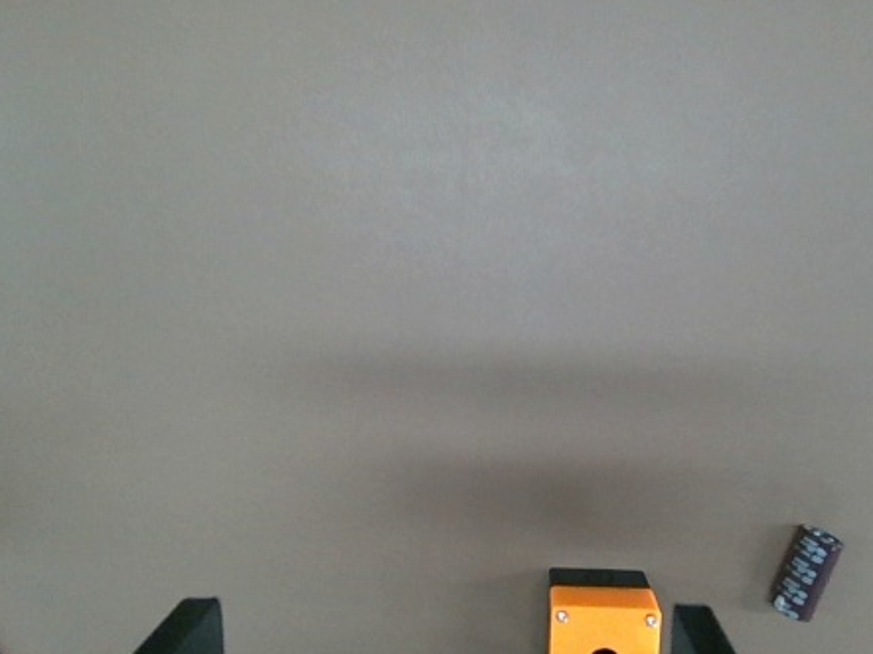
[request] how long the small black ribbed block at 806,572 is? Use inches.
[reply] About 2.6 inches, I think.
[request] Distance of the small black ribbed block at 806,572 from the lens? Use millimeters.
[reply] Around 533 millimeters.
